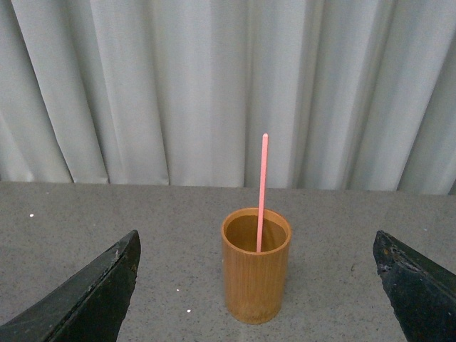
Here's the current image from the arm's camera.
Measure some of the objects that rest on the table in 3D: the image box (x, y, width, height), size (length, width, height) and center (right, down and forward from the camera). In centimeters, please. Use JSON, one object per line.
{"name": "brown cup", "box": [221, 207, 70, 117], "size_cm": [8.1, 8.0, 12.7], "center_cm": [3.3, 12.6, 36.4]}

